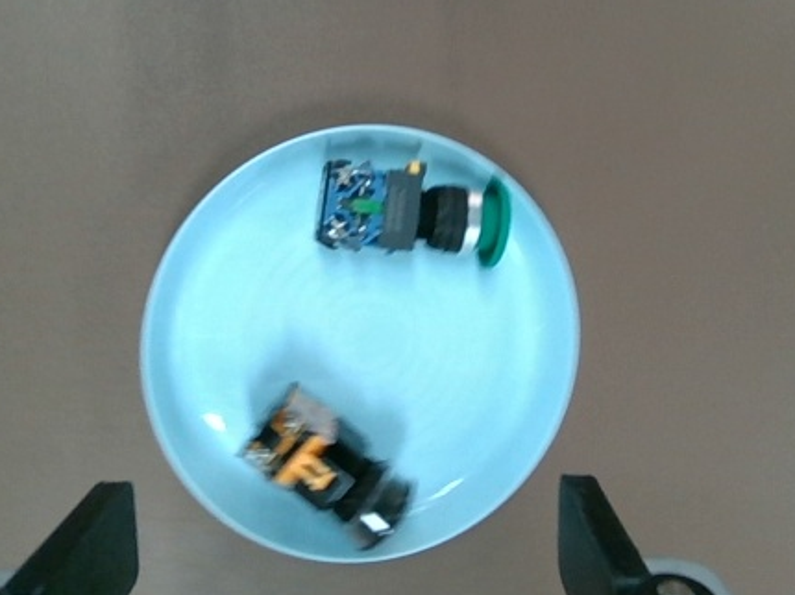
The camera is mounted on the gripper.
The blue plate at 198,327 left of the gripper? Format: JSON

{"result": true}

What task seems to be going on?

Handling switches on a plate

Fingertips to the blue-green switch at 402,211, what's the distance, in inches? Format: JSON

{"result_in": 5.4}

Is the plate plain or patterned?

Plain

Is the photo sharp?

No, somewhat blurry

